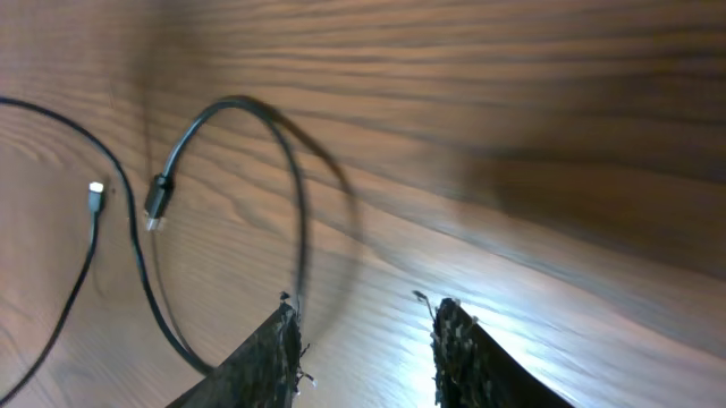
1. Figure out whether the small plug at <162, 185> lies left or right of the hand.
Easy: left.
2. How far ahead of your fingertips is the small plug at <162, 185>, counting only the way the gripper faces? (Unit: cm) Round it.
Approx. 15 cm.
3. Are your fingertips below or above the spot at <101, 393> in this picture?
The fingertips appear above the spot at <101, 393> in the picture.
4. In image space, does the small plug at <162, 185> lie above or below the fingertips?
The small plug at <162, 185> appears above the fingertips in the 2D image.
